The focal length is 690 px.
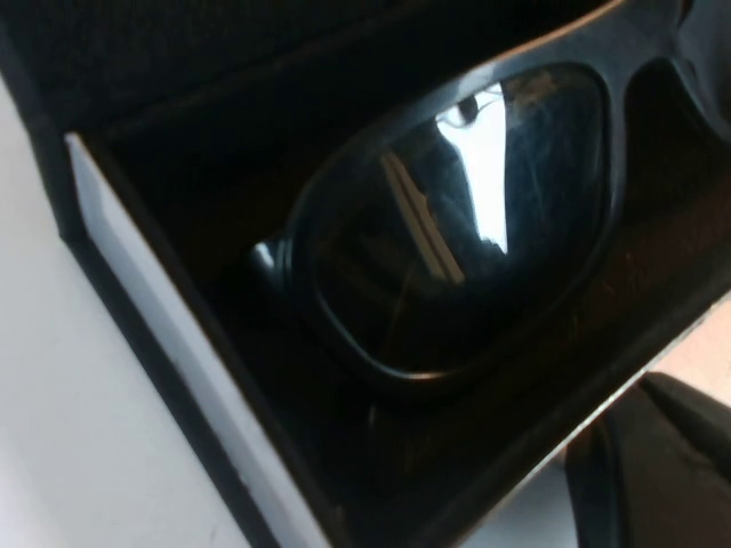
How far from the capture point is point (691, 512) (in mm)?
61

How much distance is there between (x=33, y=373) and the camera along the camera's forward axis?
10.8cm

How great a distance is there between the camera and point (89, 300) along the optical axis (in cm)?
11.3

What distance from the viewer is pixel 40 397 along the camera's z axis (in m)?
0.107

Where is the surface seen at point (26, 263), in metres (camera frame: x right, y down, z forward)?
(-0.054, -0.003, 0.112)

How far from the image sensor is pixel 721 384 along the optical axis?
0.138 m

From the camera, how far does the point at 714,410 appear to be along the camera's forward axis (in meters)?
0.094

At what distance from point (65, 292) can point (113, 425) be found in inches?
0.90

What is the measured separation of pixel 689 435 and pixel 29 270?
0.330ft

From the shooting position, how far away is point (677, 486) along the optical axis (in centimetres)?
6.9

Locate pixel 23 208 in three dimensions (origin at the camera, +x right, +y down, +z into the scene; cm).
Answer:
(-5.5, -1.2, 11.4)

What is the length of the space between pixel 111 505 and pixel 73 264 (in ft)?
0.127

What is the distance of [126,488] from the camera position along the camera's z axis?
0.348 feet

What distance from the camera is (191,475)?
0.109 m

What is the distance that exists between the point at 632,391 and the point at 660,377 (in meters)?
0.016

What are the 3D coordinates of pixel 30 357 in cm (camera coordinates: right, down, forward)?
(-5.1, 1.2, 10.8)
